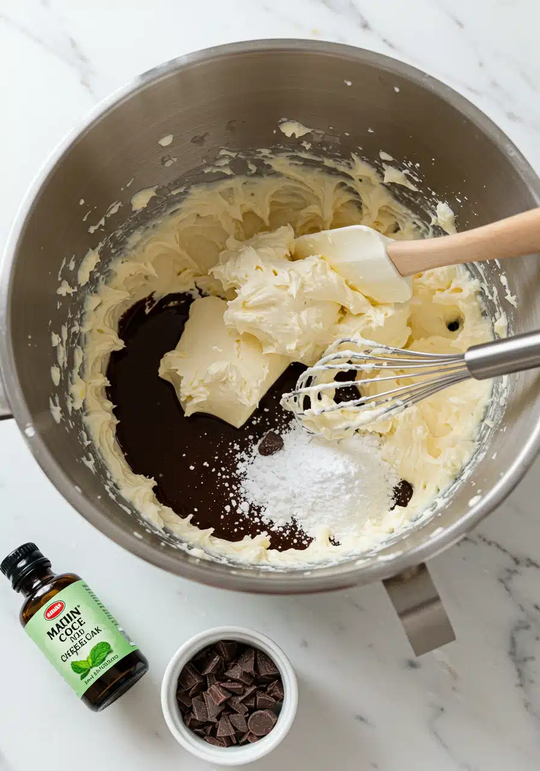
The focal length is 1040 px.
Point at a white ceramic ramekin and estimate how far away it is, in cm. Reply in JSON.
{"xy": [193, 738], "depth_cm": 45.2}
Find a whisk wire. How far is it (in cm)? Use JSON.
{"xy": [376, 402], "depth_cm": 48.6}
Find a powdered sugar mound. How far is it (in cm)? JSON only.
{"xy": [319, 484], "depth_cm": 48.5}
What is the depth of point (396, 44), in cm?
50.8
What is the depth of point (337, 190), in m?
0.506
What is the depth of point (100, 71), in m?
0.505
